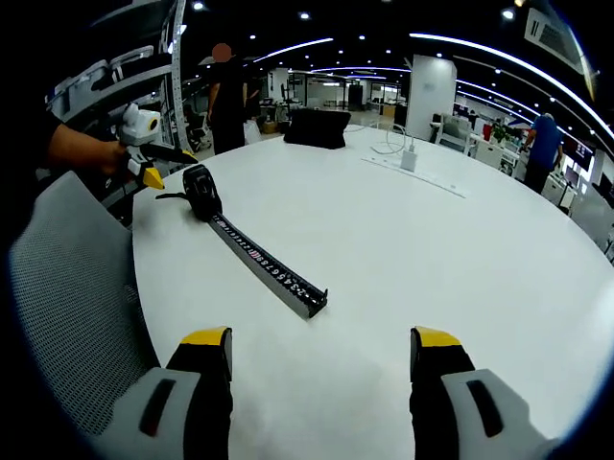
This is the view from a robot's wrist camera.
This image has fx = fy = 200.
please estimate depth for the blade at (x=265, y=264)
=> about 0.22 m
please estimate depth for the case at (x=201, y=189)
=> about 0.28 m
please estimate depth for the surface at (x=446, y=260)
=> about 0.23 m
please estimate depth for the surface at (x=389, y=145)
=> about 0.71 m
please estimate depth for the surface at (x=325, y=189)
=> about 0.39 m
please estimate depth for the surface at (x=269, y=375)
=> about 0.14 m
